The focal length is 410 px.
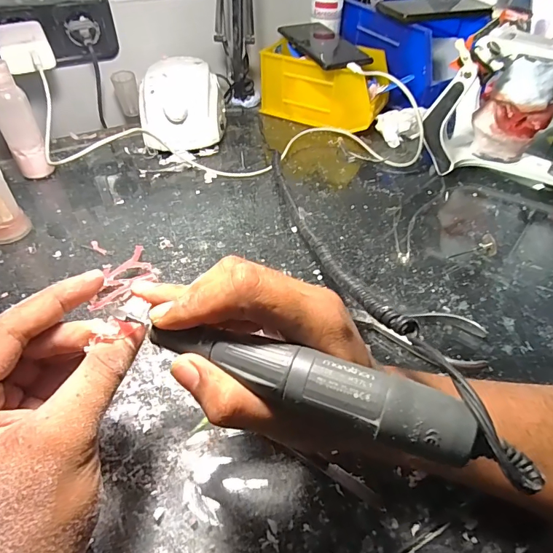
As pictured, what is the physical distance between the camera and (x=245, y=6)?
53.3 centimetres

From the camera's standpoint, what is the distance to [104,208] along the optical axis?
1.486 ft

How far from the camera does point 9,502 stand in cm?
15.7

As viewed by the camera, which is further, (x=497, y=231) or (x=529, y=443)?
(x=497, y=231)

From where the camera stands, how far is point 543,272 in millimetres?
405

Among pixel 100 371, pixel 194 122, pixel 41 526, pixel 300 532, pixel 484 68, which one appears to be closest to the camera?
pixel 41 526

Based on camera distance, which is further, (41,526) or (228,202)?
(228,202)

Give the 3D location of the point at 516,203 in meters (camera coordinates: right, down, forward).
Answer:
(0.284, -0.086, 0.485)

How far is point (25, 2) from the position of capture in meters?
0.475

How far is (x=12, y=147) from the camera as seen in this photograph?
1.497ft

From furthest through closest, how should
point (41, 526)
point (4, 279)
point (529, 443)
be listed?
1. point (4, 279)
2. point (529, 443)
3. point (41, 526)

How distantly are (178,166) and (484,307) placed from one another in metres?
0.375

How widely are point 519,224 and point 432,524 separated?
34.3cm

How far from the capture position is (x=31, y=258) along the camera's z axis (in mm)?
396

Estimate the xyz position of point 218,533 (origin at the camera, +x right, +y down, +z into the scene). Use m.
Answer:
(-0.034, 0.151, 0.240)

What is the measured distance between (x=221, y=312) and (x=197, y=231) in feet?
0.896

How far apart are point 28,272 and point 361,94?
0.446m

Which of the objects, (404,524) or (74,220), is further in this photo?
(74,220)

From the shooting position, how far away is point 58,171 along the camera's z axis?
503mm

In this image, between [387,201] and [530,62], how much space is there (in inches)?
7.76

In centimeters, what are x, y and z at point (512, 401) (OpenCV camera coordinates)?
(13.3, 7.1, 23.1)

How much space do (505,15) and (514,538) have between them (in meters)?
0.828

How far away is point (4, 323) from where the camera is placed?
180 millimetres
